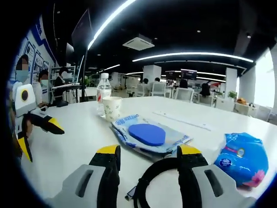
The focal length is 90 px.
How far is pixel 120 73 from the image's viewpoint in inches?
210.06

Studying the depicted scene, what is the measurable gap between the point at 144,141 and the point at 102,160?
141mm

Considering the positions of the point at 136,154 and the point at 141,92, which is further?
the point at 141,92

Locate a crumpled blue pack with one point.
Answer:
(242, 158)

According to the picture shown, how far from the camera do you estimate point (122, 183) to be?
0.323ft

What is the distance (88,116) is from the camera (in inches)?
13.18

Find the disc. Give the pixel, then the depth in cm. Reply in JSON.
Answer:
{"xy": [147, 134], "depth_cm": 22.5}

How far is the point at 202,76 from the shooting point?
4.79 m

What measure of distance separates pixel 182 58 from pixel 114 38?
12.723 ft

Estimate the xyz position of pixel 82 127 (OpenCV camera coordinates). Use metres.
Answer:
(-0.212, 0.071, 0.245)

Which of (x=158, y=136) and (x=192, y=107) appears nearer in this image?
(x=158, y=136)

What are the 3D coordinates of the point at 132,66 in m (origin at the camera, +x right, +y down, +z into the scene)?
(-0.891, -2.437, 5.335)

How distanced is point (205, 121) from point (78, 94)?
76.29 inches

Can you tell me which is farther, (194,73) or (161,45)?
(161,45)

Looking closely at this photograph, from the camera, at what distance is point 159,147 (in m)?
0.18

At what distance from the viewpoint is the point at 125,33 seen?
2572 mm

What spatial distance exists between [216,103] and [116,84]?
16.995ft

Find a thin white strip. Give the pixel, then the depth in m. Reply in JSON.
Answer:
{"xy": [184, 121], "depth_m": 0.371}

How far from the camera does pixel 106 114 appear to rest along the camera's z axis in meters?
0.30

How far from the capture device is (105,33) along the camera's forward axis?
242.5 cm

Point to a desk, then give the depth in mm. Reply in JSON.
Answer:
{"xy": [69, 86], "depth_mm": 551}
